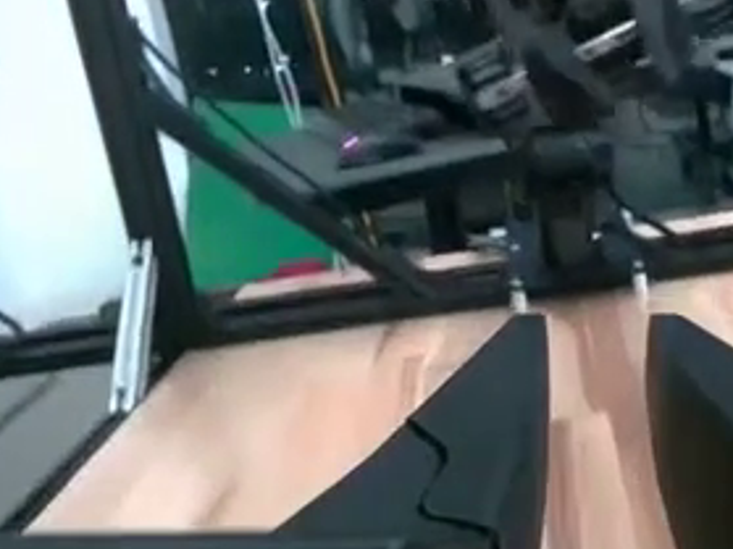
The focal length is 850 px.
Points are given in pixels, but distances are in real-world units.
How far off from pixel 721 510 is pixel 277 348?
71.5 cm

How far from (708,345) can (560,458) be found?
0.428m

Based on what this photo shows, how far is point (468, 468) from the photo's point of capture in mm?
67

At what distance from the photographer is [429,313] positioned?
780 millimetres

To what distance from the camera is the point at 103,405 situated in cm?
74.2

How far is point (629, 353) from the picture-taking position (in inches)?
23.91

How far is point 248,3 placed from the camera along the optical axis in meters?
3.682

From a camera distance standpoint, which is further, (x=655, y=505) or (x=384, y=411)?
(x=384, y=411)

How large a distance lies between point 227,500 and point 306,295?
12.63 inches

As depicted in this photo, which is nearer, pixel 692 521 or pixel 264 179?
pixel 692 521

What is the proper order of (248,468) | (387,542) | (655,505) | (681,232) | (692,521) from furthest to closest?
(681,232)
(248,468)
(655,505)
(692,521)
(387,542)

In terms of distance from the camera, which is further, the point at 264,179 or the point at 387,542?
the point at 264,179

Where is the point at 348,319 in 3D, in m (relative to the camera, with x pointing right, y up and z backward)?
(-0.013, -0.039, -0.798)

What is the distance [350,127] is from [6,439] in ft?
2.730

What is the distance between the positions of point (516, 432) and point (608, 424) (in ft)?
1.554

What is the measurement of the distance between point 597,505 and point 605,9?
0.284m

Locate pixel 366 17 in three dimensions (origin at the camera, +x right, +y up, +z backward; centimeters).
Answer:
(0.6, 108.5, -357.1)

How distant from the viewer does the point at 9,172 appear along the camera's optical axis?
331.8 centimetres

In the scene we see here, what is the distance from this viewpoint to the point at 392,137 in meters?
1.267

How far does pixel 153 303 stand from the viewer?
0.793 metres

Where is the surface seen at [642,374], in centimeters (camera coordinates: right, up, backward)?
(19.0, -7.0, -57.1)

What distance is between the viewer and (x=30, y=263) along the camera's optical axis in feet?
11.375

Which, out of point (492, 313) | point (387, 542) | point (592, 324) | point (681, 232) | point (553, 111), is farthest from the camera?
point (681, 232)
